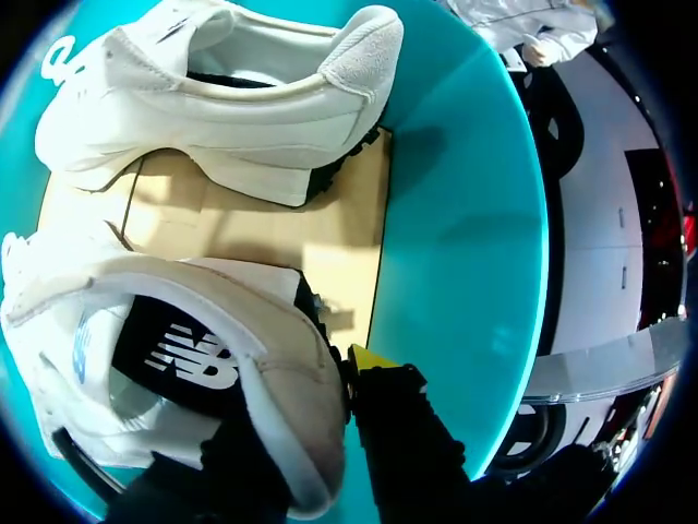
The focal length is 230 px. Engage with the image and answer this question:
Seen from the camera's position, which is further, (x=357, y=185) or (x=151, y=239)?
(x=357, y=185)

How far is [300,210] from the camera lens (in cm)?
16.7

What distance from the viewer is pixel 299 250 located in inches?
6.53

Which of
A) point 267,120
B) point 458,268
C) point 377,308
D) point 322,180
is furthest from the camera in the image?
point 377,308

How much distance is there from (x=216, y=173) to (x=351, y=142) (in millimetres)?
89

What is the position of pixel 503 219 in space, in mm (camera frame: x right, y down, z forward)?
(76, -20, 88)

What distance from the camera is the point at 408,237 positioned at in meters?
0.16

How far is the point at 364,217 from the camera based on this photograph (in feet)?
0.61

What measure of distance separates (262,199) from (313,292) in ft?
0.25

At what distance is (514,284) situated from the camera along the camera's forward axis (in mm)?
79

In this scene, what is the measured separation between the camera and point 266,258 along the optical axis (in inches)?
6.20

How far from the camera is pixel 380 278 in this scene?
18.4 cm

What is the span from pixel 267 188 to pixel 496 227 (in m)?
0.14

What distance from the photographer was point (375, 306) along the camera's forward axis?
0.598 feet

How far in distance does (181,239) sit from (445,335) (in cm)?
17.9

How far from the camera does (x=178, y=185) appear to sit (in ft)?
0.43

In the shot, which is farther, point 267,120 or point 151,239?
point 151,239

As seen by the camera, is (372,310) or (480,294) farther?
(372,310)

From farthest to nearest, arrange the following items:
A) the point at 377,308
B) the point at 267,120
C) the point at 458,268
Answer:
1. the point at 377,308
2. the point at 458,268
3. the point at 267,120

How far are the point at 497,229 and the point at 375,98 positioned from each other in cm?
8.2

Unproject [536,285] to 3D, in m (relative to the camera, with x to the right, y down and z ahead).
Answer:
(0.079, 0.010, 0.068)

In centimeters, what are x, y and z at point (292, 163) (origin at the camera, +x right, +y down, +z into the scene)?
(-2.7, -5.5, 11.9)

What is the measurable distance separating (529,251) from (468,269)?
0.119ft
